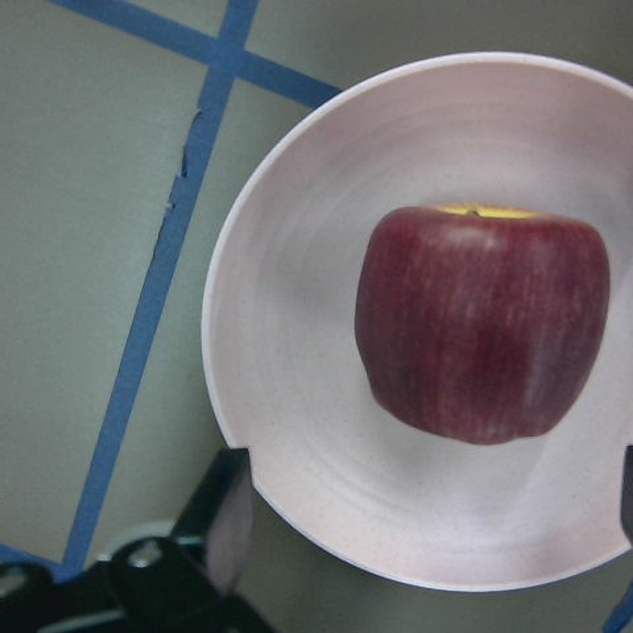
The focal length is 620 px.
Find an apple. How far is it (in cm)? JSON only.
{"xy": [483, 300], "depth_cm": 15.7}
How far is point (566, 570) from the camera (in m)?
0.24
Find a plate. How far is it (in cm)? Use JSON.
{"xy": [499, 128], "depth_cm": 21.1}
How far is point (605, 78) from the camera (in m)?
0.19
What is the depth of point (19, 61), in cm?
22.2
